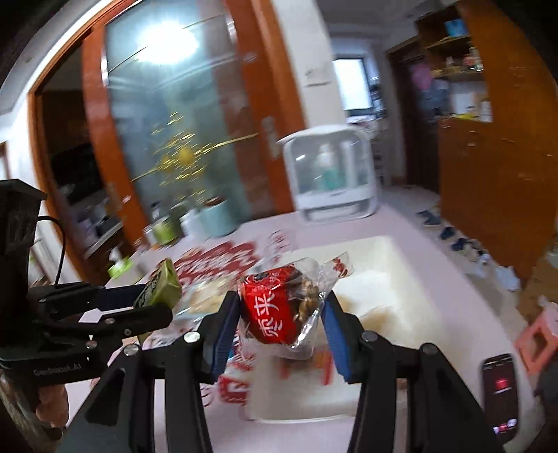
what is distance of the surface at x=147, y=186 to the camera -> 0.805 m
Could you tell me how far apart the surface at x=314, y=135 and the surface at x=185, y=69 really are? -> 0.616 m
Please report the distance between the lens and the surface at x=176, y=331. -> 0.371 m
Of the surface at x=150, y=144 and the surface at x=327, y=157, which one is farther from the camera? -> The surface at x=150, y=144
